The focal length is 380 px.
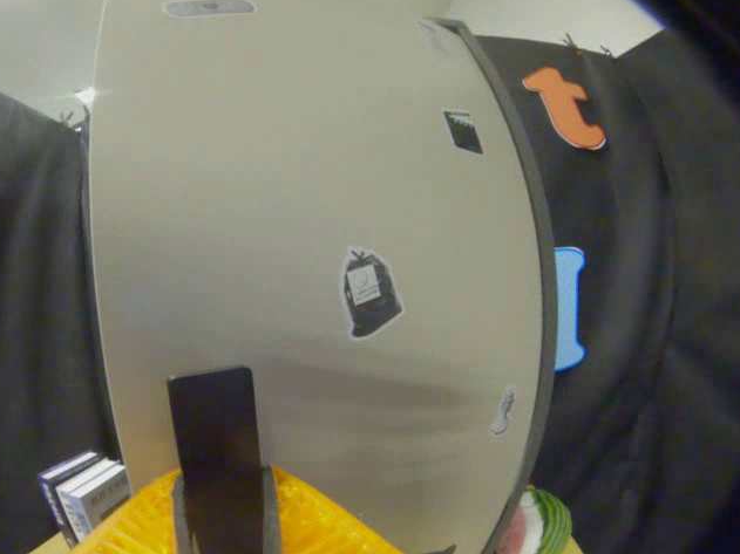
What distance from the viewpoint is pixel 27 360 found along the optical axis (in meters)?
0.569

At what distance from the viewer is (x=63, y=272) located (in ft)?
2.378

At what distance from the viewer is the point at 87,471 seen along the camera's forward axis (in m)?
0.421

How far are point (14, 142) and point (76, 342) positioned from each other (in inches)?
24.97

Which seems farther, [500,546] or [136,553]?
[500,546]

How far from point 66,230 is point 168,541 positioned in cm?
101.0

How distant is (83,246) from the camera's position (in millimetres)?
806

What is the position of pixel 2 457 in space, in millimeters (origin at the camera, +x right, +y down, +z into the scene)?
(-717, 428, 426)

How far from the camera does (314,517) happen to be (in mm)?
97

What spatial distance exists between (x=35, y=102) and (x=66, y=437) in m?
1.114

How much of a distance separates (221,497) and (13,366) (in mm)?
810

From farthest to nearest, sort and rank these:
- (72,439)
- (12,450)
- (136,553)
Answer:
(72,439) > (12,450) > (136,553)

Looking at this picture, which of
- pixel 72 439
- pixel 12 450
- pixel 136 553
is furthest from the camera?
pixel 72 439

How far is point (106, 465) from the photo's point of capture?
0.457 m

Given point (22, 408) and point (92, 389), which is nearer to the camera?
point (22, 408)

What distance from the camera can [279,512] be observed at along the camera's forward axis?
0.098 m

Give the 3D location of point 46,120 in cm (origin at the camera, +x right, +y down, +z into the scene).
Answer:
(-81.2, -55.1, 69.4)

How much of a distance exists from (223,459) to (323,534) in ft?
0.174

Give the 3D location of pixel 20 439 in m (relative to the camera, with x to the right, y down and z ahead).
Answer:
(-0.713, 0.400, 0.489)

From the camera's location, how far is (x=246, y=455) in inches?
4.84

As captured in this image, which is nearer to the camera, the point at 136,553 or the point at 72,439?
the point at 136,553

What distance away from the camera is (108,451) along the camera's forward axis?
73.4cm

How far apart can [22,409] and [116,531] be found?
2.738 feet
